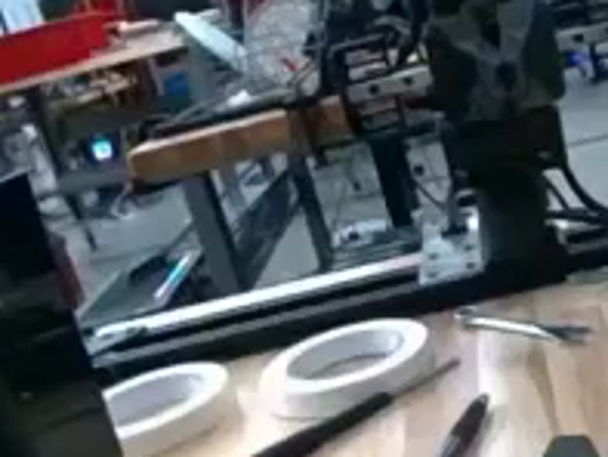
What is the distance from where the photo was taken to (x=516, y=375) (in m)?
0.601

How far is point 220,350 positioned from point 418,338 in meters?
0.193

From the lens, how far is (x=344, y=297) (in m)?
0.830

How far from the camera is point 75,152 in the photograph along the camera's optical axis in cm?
520.5

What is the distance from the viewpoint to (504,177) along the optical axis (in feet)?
2.431

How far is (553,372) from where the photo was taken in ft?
1.917

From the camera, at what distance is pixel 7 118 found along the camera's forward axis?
5.204 m

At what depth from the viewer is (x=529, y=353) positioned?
62.8 cm

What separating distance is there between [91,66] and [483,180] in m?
4.388

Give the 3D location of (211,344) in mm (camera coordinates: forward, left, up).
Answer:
(803, 67, -91)

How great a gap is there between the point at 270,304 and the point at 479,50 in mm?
352

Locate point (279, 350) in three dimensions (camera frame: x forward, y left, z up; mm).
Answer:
(780, 15, -94)

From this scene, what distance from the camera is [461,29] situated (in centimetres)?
57.5

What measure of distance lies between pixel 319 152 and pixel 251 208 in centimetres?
54.8

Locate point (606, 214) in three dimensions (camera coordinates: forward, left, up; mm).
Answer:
(759, -237, 12)

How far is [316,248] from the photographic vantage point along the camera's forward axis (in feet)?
10.808
